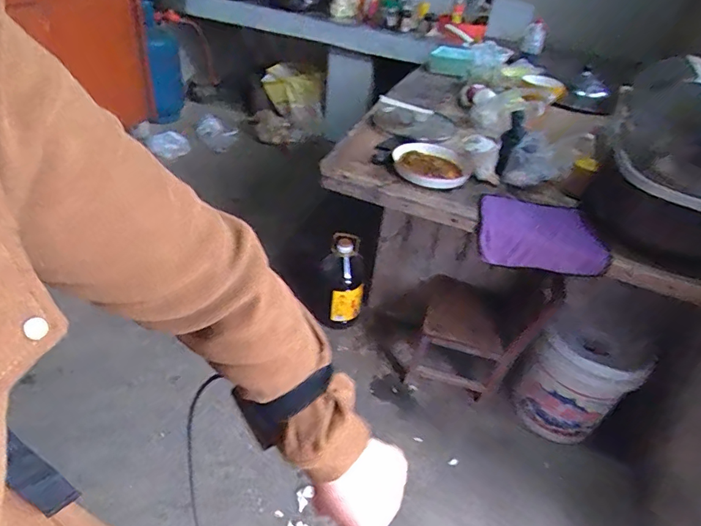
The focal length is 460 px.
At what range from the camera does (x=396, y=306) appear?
5.137 ft

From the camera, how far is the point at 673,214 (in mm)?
935

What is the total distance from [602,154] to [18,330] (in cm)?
112.9

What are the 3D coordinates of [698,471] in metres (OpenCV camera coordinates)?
(0.814, 0.488, 1.073)

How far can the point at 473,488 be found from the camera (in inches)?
47.30

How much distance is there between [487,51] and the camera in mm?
1779

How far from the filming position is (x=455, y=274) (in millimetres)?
1404

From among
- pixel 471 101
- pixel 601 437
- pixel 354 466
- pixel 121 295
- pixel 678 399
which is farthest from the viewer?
pixel 471 101

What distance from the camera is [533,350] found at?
123.9 cm

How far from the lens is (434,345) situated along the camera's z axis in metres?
1.447

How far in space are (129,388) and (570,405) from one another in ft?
4.067

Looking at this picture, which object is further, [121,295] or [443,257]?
[443,257]

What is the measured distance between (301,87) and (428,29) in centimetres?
80.3

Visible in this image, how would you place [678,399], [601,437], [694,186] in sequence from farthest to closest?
[601,437], [678,399], [694,186]

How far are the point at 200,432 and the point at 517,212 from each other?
99.0 cm

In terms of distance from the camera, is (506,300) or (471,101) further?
(471,101)

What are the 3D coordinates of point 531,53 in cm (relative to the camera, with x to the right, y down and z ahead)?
(83.2, -96.1, 210.2)

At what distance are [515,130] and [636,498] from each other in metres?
0.986

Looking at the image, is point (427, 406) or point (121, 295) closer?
point (121, 295)

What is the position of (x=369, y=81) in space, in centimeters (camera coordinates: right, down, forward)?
(10.5, -99.4, 250.1)

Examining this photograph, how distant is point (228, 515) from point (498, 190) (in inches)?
40.54

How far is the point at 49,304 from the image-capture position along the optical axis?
0.205m

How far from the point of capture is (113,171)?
0.244 meters
